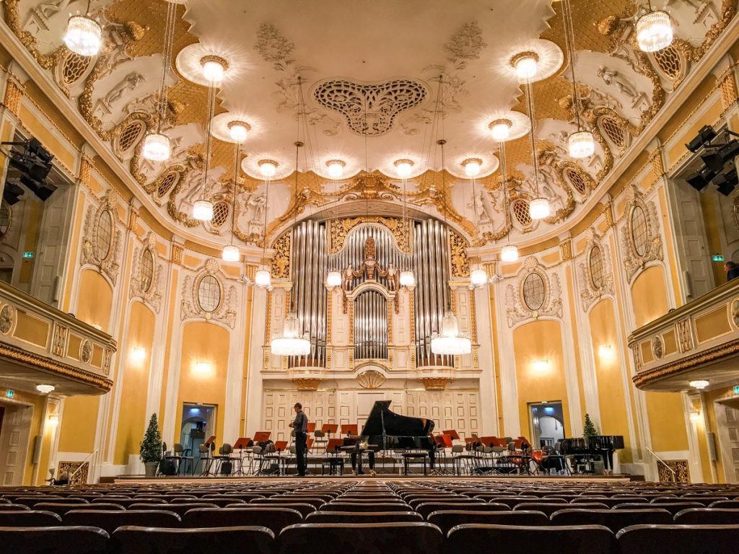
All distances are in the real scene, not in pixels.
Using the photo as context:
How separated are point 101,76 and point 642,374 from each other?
12387 millimetres

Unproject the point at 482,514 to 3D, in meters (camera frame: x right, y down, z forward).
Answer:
(0.43, 0.91, 2.14)

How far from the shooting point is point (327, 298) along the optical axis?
19.4 metres

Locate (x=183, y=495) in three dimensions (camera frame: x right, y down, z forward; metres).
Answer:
(-1.26, 1.48, 3.80)

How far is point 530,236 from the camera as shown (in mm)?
18375

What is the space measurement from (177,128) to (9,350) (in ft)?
27.0

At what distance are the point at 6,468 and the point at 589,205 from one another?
49.2 feet

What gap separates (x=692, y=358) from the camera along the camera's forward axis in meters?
8.86

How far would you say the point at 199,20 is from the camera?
10969 millimetres

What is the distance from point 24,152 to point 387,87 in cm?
767

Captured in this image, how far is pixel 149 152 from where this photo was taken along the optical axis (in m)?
8.95

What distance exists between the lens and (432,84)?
42.8 ft

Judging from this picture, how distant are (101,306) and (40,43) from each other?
19.4 feet

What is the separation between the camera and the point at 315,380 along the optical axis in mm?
18344

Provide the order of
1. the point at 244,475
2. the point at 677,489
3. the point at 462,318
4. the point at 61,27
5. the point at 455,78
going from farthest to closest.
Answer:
the point at 462,318 > the point at 244,475 > the point at 455,78 > the point at 61,27 > the point at 677,489

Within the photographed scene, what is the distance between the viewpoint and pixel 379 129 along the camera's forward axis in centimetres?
1491

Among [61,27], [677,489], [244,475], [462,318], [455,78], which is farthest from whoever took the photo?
[462,318]

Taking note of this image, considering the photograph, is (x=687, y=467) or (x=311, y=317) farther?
(x=311, y=317)

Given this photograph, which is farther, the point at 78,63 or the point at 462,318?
the point at 462,318

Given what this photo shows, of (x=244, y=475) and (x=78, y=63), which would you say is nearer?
(x=78, y=63)

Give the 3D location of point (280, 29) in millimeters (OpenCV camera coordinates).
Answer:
(-1805, -5006, 11344)

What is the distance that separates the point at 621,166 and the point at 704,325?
6.09 metres

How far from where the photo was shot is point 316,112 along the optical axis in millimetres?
14125
